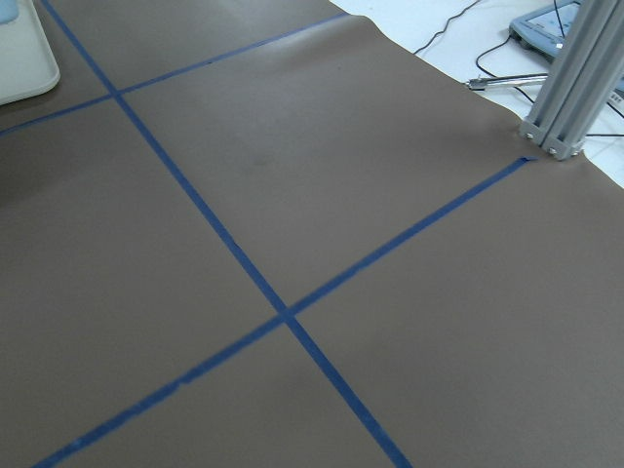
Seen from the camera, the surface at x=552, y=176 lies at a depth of 51.8 centimeters.
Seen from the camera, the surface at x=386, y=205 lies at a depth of 48.7 centimeters.
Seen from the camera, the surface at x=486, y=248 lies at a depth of 45.4 centimeters.
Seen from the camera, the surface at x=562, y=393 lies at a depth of 36.4 centimeters.
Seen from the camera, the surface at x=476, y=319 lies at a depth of 40.4 centimeters.
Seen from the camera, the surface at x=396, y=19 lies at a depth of 96.0 centimeters.
